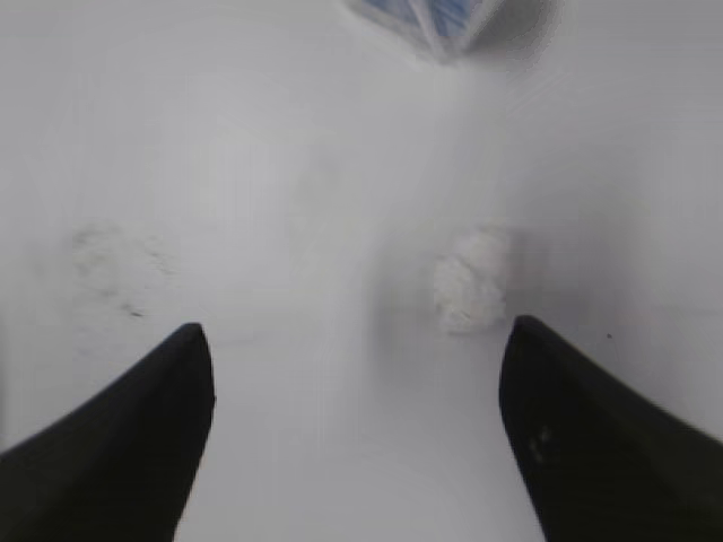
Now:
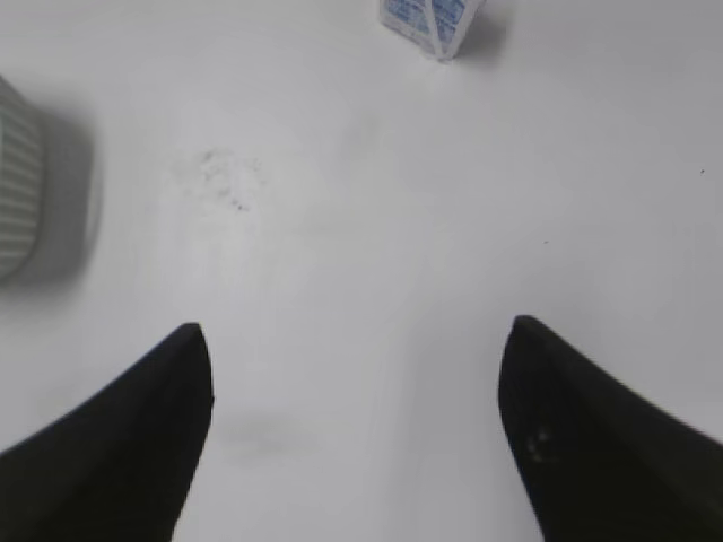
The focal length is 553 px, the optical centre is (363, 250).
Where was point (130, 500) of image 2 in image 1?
on the gripper
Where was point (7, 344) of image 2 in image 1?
out of view
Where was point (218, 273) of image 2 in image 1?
hidden
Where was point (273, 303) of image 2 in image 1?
hidden
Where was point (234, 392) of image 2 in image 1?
out of view
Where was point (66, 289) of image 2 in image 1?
out of view
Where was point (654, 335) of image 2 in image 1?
out of view
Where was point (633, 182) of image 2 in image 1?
out of view
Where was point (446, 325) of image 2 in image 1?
[452, 473]
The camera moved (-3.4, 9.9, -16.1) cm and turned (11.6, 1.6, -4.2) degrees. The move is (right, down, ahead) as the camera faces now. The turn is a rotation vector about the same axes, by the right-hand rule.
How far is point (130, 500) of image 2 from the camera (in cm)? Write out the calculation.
Match in image 1: it moves with the camera, so can't triangulate
Depth by eye ≈ 8.2 cm
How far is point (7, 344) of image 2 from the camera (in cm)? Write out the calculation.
Match in image 1: out of view, so can't triangulate
Depth by eye ≈ 38.0 cm
